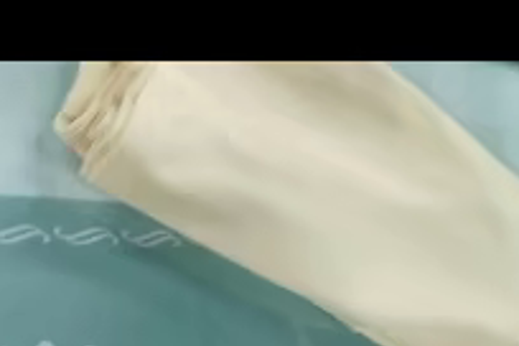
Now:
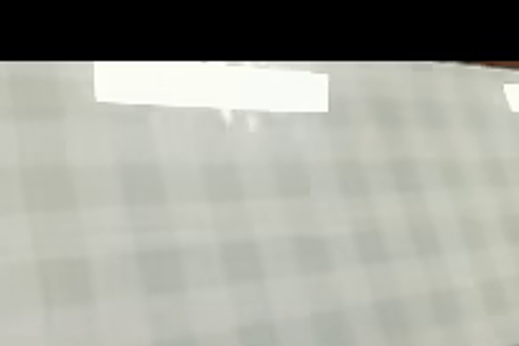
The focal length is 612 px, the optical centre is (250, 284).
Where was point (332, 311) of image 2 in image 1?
[492, 122]
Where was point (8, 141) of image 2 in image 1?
out of view
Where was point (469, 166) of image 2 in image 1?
out of view
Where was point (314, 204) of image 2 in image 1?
out of view
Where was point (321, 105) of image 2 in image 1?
out of view
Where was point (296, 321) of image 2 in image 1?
[454, 120]
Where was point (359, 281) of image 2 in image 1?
out of view
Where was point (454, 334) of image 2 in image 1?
out of view
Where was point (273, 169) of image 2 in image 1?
out of view
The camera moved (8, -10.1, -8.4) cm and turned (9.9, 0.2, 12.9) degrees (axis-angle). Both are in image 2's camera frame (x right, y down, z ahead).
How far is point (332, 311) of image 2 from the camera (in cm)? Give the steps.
Same point in image 1: (492, 122)
Lens distortion: small
With the camera's turn undone = (492, 122) rotated by (-9.9, -0.2, -12.9) degrees = (452, 183)
Parallax in y = 183 - 311 = -128 px
Pixels from centre = 183 - 284 = -101 px
Depth = (focal length * move down - pixels from centre * move ahead) / parallax = (612 * (-10.1) - (-101) * (-8.4)) / (-128) = (-6181.2 - 848.4) / (-128) = -7029.6 / (-128) = 54.9 cm
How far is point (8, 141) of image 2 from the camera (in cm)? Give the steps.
Same point in image 1: out of view, so can't triangulate
Estimated depth: about 45.5 cm
